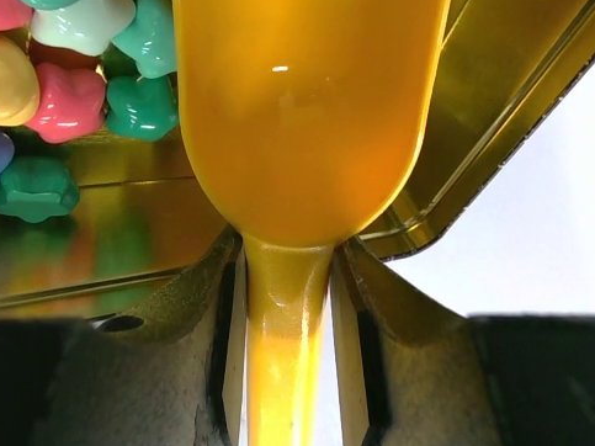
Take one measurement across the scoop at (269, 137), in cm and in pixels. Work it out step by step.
Physical size ≈ 5.5 cm
Opposite edges: (182, 121), (412, 165)
Apparent size = √((412 - 182)² + (165 - 121)²) = 234 px
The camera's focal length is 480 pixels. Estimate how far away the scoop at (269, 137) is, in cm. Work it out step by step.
Depth = focal length · physical size / apparent size = 480 · 5.5 / 234 = 11.3 cm
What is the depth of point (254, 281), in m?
0.118
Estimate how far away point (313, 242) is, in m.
0.114
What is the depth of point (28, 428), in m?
0.039
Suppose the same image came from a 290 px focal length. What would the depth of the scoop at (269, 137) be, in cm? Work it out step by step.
Depth = focal length · physical size / apparent size = 290 · 5.5 / 234 = 6.8 cm
